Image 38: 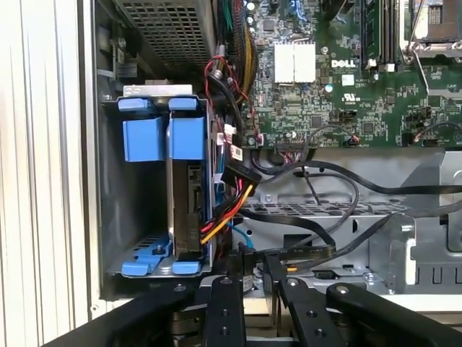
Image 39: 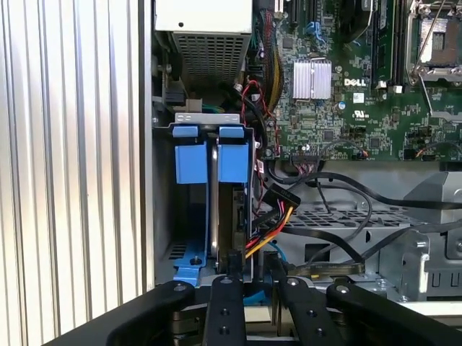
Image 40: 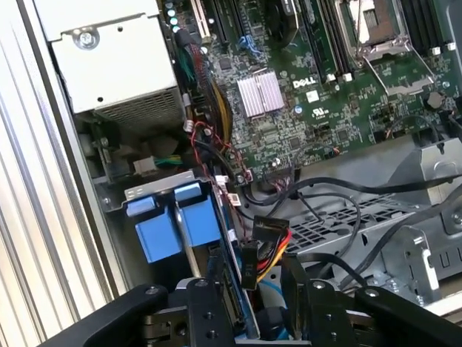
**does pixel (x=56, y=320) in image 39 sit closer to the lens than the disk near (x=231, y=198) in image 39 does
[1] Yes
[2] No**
[2] No

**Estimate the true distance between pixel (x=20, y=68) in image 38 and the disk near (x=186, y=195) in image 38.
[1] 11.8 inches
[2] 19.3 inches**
[1] 11.8 inches

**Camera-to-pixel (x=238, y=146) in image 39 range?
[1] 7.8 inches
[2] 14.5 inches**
[1] 7.8 inches

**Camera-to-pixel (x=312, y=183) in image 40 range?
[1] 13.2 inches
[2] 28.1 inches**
[1] 13.2 inches

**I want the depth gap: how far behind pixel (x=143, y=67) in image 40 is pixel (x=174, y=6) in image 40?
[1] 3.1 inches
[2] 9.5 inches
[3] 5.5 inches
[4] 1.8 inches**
[3] 5.5 inches

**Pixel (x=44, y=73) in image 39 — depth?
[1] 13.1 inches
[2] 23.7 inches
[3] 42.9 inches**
[1] 13.1 inches

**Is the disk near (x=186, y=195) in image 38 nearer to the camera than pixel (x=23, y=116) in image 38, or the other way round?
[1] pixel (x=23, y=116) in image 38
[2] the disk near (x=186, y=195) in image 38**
[2] the disk near (x=186, y=195) in image 38

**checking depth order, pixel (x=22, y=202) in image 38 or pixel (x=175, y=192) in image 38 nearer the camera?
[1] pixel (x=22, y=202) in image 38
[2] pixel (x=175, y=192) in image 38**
[2] pixel (x=175, y=192) in image 38

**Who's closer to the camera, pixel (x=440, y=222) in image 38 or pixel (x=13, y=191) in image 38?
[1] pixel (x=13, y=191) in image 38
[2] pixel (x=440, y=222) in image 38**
[2] pixel (x=440, y=222) in image 38

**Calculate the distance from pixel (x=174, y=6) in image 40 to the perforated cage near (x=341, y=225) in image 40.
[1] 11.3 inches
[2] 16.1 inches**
[1] 11.3 inches

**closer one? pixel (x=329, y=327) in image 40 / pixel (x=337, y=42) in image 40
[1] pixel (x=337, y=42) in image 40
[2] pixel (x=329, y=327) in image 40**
[2] pixel (x=329, y=327) in image 40

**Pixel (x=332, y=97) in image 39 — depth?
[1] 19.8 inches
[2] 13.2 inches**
[2] 13.2 inches

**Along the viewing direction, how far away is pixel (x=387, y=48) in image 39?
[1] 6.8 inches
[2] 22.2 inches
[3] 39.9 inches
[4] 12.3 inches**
[4] 12.3 inches

